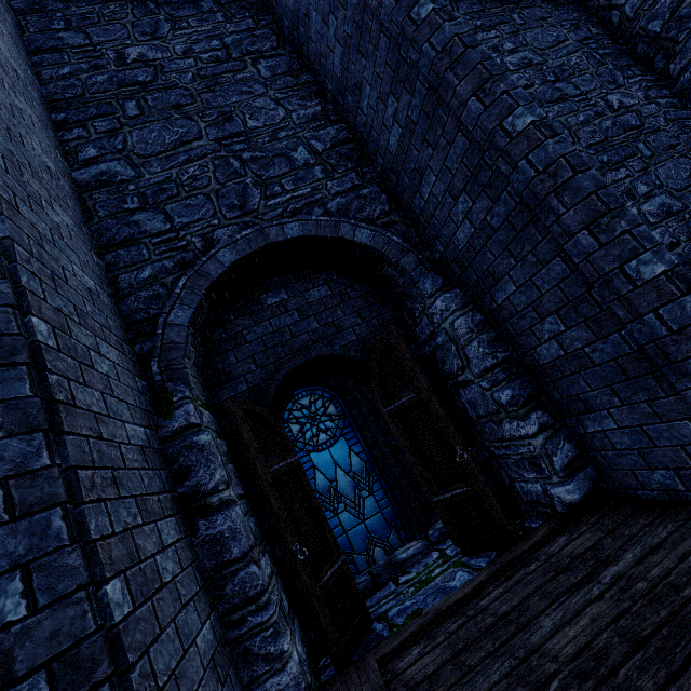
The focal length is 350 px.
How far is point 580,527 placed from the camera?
3221mm

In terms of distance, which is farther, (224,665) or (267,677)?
(267,677)

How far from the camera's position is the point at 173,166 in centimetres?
441

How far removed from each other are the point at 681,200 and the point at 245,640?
7.97 m

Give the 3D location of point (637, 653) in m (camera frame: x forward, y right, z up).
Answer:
(1.82, 1.54, -1.63)

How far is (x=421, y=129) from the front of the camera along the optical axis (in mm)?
3680

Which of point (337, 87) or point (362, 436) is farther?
point (362, 436)

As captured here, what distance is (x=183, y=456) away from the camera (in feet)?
9.97

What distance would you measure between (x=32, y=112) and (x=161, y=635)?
5101 millimetres

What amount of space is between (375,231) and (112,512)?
3764 mm

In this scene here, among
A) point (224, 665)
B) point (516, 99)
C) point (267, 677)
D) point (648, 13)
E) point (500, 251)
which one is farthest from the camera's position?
point (648, 13)

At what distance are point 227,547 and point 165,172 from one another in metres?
4.35

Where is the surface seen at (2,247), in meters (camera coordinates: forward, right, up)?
(2.08, -2.06, 0.59)

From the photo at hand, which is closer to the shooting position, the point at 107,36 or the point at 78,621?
the point at 78,621

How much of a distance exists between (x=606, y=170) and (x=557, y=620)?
241 inches

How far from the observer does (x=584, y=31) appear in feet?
21.9

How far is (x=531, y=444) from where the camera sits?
353 cm

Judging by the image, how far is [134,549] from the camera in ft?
6.39

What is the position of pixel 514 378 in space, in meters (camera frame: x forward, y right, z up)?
(3.69, 1.81, -0.35)

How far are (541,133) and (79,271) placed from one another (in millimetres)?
4002

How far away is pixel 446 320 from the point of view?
3.98m

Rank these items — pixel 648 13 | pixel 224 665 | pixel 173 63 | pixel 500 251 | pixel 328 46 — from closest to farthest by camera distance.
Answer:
1. pixel 224 665
2. pixel 500 251
3. pixel 328 46
4. pixel 173 63
5. pixel 648 13

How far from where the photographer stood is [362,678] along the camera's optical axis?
2721 mm
